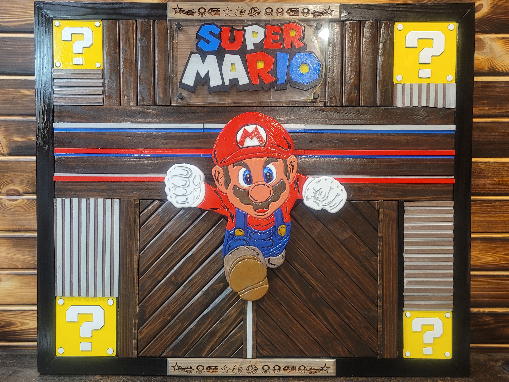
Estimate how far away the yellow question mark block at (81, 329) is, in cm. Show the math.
Endpoints: (55, 327), (115, 327)
Actual span ≈ 12.9 cm
Apparent span = 115 − 55 = 60 px
Focal length ≈ 380 px
Depth = focal length × actual span ÷ apparent span = 380 × 12.9 ÷ 60 = 81.7 cm
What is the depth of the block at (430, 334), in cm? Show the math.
Endpoints: (403, 334), (451, 334)
Actual span ≈ 10.3 cm
Apparent span = 451 − 403 = 48 px
Depth = focal length × actual span ÷ apparent span = 380 × 10.3 ÷ 48 = 81.5 cm
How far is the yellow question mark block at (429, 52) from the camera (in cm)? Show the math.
Endpoints: (393, 52), (456, 52)
Actual span ≈ 13.2 cm
Apparent span = 456 − 393 = 63 px
Depth = focal length × actual span ÷ apparent span = 380 × 13.2 ÷ 63 = 79.6 cm
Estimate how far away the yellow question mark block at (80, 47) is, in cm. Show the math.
Endpoints: (53, 44), (102, 44)
Actual span ≈ 10.4 cm
Apparent span = 102 − 53 = 49 px
Depth = focal length × actual span ÷ apparent span = 380 × 10.4 ÷ 49 = 80.7 cm
